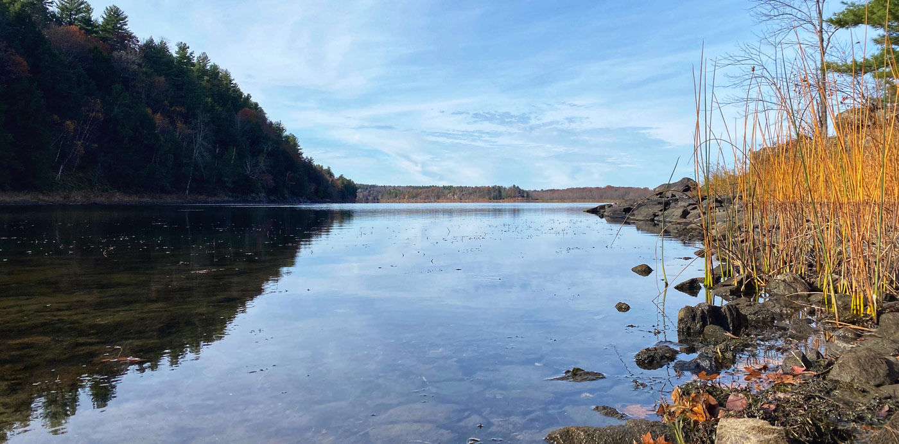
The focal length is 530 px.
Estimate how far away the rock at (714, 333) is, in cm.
607.0
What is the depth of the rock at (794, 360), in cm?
460.9
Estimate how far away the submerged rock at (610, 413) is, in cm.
397.7
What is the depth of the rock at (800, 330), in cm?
627.3
